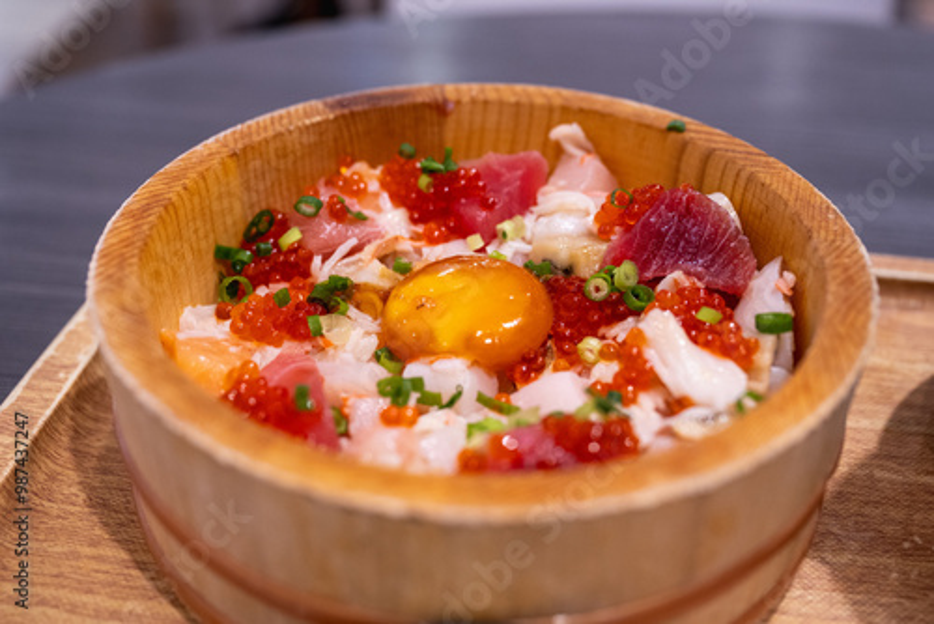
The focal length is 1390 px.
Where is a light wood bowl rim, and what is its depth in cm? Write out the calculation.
Position in the image: (469, 488)
Endpoints: (99, 337), (856, 376)
Apparent size = √((856 - 99)² + (376 - 337)²) = 758 px
Actual size ≈ 15.8 cm
Depth = focal length · actual size / apparent size = 1390 · 15.8 / 758 = 29.0 cm
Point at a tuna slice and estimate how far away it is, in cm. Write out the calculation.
Position in the image: (688, 243)
Endpoints: (621, 232), (753, 256)
Apparent size = √((753 - 621)² + (256 - 232)²) = 134 px
Actual size ≈ 3.7 cm
Depth = focal length · actual size / apparent size = 1390 · 3.7 / 134 = 38.4 cm
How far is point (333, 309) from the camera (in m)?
0.391
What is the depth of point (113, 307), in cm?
32.6
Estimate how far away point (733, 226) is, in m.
0.378
